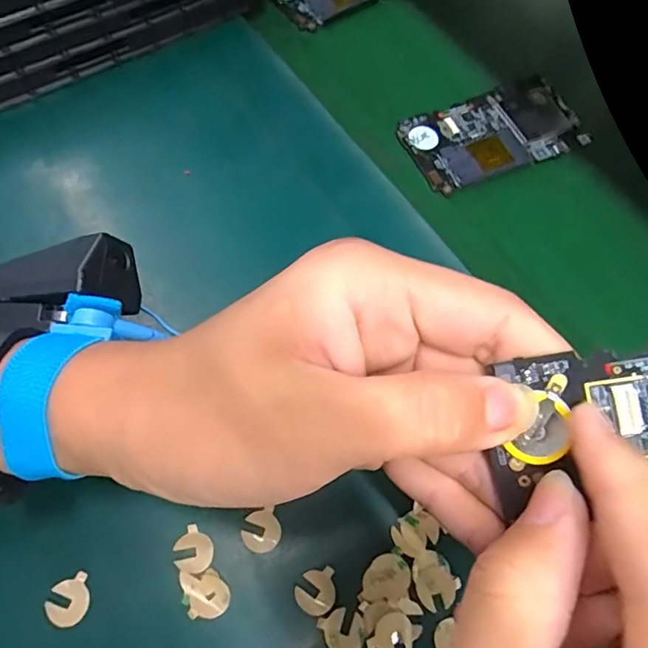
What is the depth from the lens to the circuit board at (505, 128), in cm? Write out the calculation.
Opposite edges: (414, 163), (569, 107)
True size across the view ~ 11.2 cm
Size in the image = sqrt((569 - 414)**2 + (163 - 107)**2) = 165 px
Focal length ~ 520 px
Distance from the camera = focal length * true size / size in the image = 520 * 11.2 / 165 = 35.3 cm
